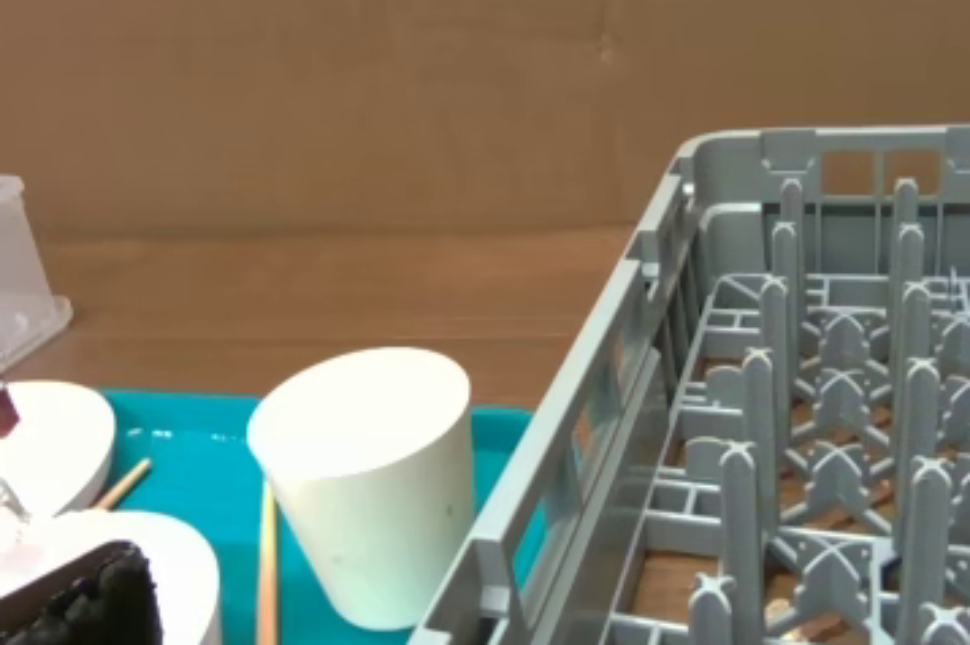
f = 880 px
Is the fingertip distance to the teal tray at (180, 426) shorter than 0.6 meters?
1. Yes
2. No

1.

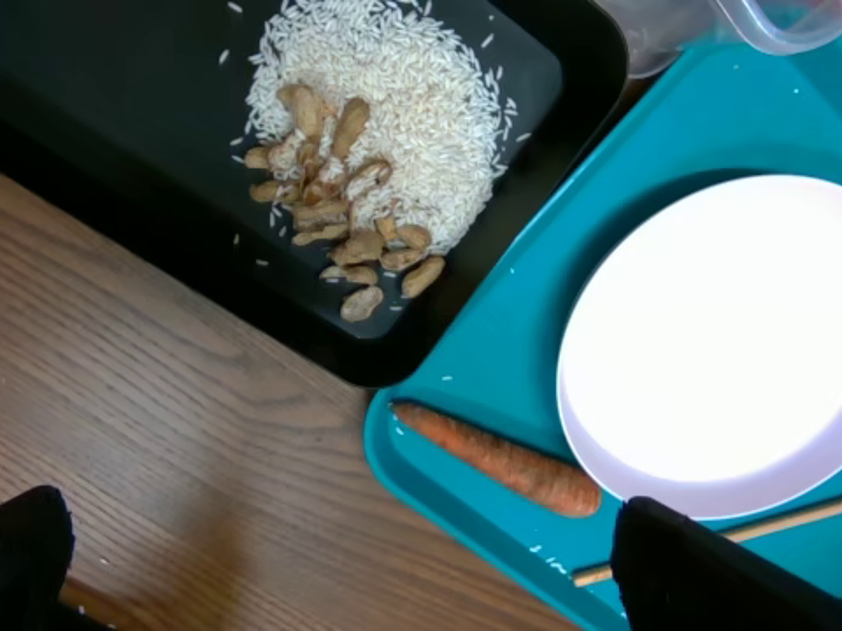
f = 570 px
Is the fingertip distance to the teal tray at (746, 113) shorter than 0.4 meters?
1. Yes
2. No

1.

